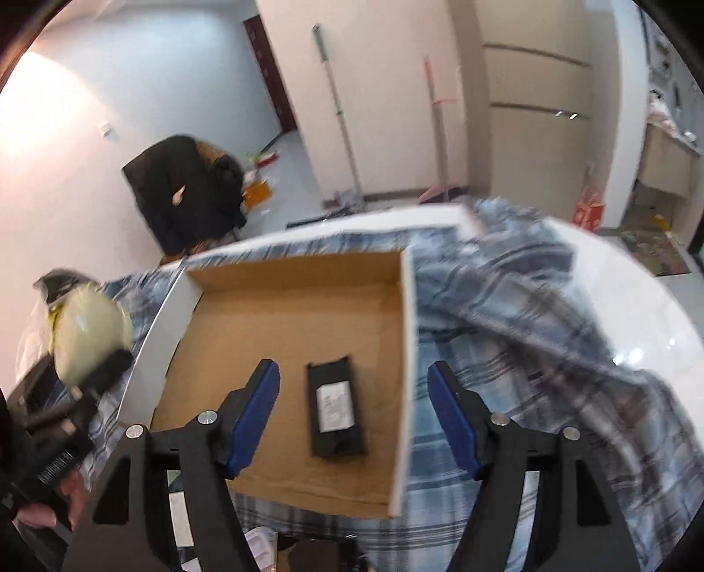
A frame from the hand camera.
1. Find the depth of the rumpled plaid cloth at 505,317. [centimetres]
About 16.2 cm.
2. I want to know how far the black battery pack at 336,406 is from the camera. [centimetres]
About 16.4 cm.
3. Which is the far one, pixel 242,157 or pixel 518,457?
Pixel 242,157.
4. Is the distance from the camera to pixel 218,120 smaller than the distance from the camera to pixel 501,397?
No.
5. How far is pixel 308,190 from me, looking through this camera (centimetres)?
About 205.6 cm.
6. Give the depth of pixel 452,348 relative to the camera. [centimetres]
About 19.0 cm.
